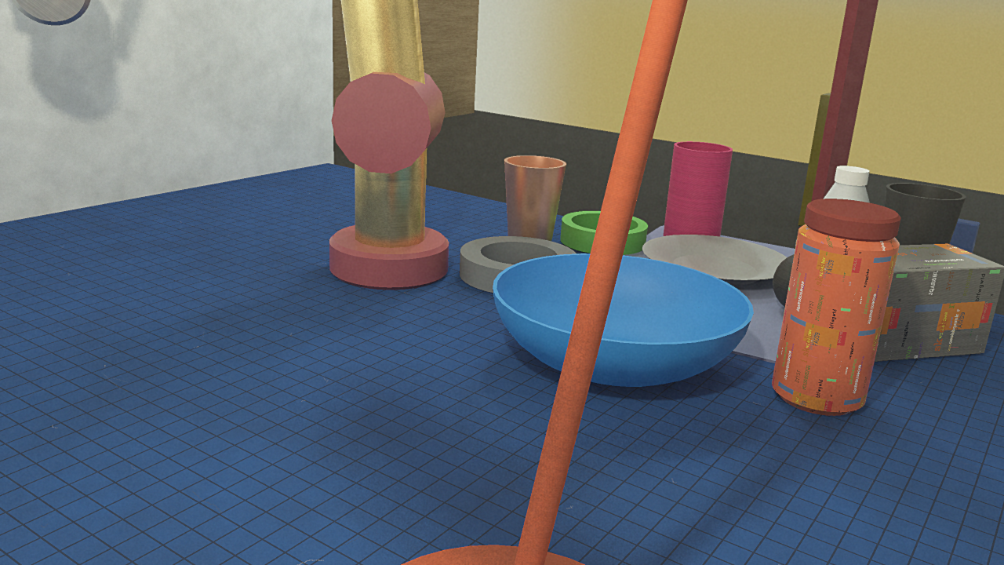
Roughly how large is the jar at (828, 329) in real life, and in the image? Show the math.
Actual size ≈ 15.1 cm
Opposite edges: (811, 412), (856, 201)
Apparent size = sqrt((856 - 811)^2 + (412 - 201)^2) = 216 px
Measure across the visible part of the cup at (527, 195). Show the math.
Actual size ≈ 5.7 cm
Opposite edges: (506, 193), (559, 200)
Apparent size = sqrt((559 - 506)^2 + (200 - 193)^2) = 53 px
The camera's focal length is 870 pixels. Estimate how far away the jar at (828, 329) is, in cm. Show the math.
Distance = focal length * actual size / apparent size = 870 * 15.1 / 216 = 60.8 cm
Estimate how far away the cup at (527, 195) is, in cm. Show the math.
Distance = focal length * actual size / apparent size = 870 * 5.7 / 53 = 93.6 cm
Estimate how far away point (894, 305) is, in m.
0.693
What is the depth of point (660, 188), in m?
4.300
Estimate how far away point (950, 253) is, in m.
0.742
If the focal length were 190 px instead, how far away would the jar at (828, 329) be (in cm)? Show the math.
Distance = focal length * actual size / apparent size = 190 * 15.1 / 216 = 13.3 cm
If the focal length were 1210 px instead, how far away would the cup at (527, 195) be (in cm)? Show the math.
Distance = focal length * actual size / apparent size = 1210 * 5.7 / 53 = 130.1 cm
